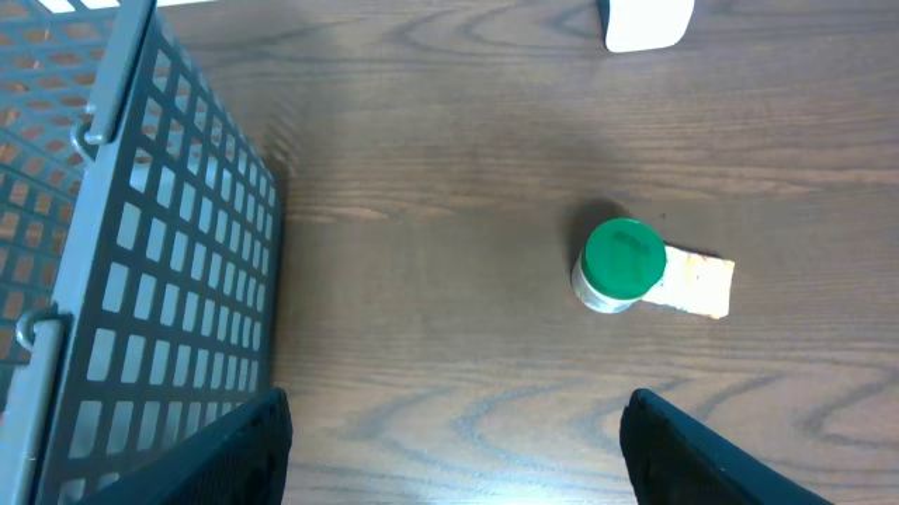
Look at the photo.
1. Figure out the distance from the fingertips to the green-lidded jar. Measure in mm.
305 millimeters
